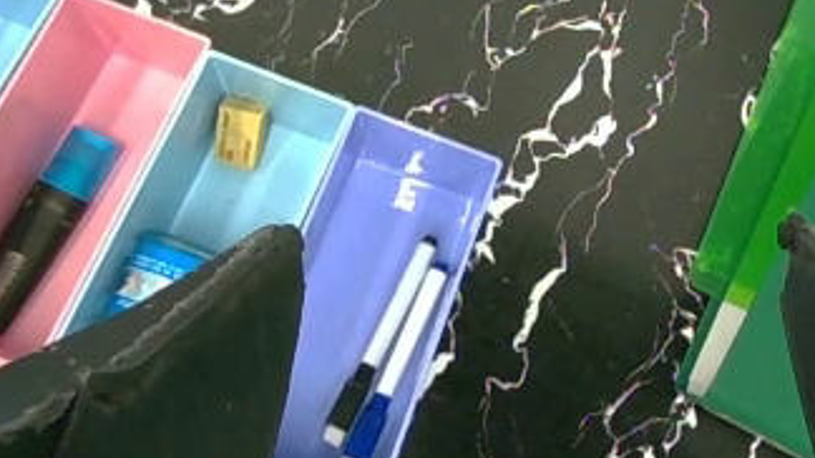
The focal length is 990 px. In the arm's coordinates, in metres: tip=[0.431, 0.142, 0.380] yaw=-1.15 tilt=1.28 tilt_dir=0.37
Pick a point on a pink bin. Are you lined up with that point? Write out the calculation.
Pink bin: at (109, 71)
Spot straight below the gripper: (437, 453)
Error right in the image ≈ -0.180 m
Error up in the image ≈ 0.190 m
Image right, in the arm's axes = (cos(yaw), sin(yaw)) = (cos(-1.15), sin(-1.15)) = (0.408, -0.913)
Image up, in the arm's axes = (-sin(yaw), cos(yaw)) = (0.913, 0.408)
Move = error right * image right + error up * image up = -0.180 * (0.408, -0.913) + 0.190 * (0.913, 0.408) = (0.100, 0.242) m
Target = tip + move = (0.431, 0.142) + (0.100, 0.242) = (0.531, 0.384) m
Length of the move = sqrt(0.100^2 + 0.242^2) = 0.262 m
Lined up (within 0.02 m)? 0.262 >= 0.02, so no
